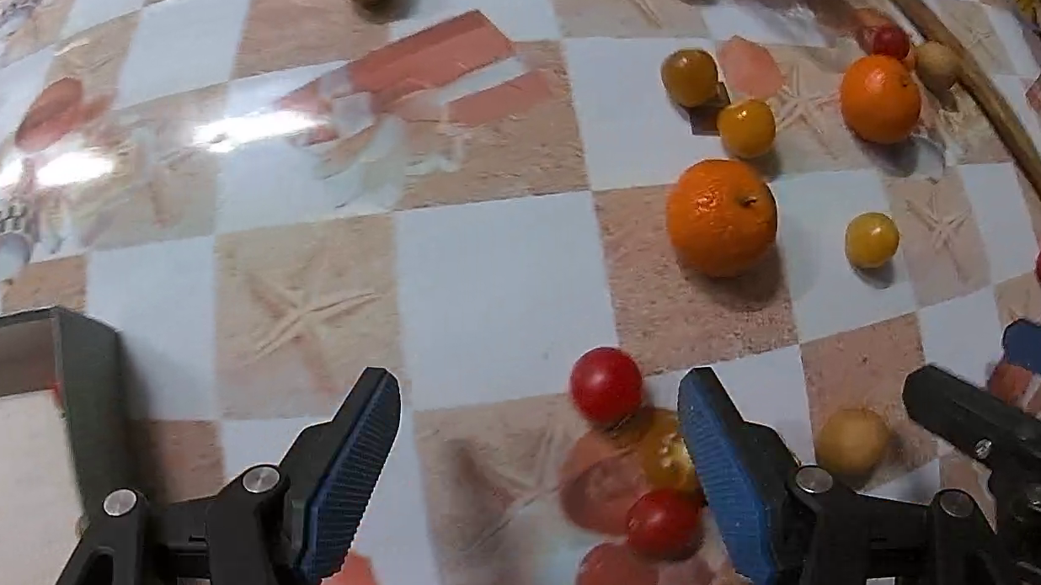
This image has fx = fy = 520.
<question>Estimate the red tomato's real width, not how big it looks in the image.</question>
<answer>0.020 m.</answer>
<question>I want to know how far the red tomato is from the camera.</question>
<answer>0.138 m.</answer>
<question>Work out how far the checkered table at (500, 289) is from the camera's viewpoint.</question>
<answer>0.161 m.</answer>
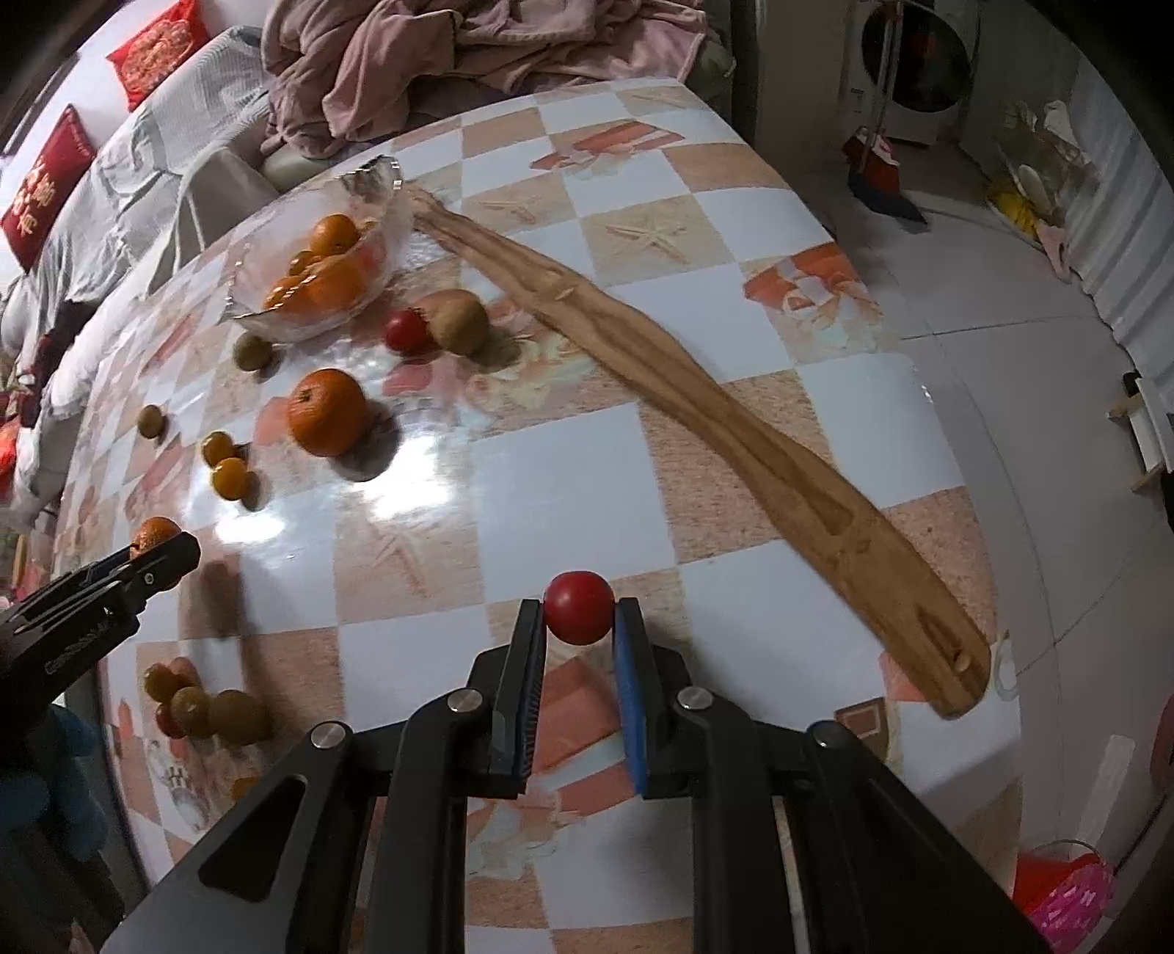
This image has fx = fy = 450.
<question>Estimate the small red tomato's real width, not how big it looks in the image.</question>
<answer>0.019 m.</answer>
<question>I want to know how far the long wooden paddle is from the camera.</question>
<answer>0.144 m.</answer>
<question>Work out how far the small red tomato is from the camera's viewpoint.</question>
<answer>0.113 m.</answer>
